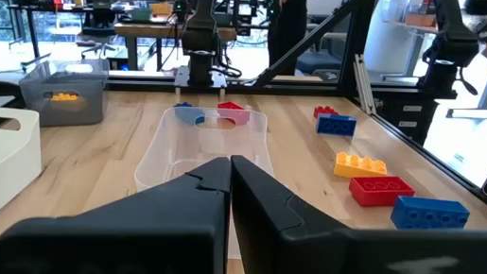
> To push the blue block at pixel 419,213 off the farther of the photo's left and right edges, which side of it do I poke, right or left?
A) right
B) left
A
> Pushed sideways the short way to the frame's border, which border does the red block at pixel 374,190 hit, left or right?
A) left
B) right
B
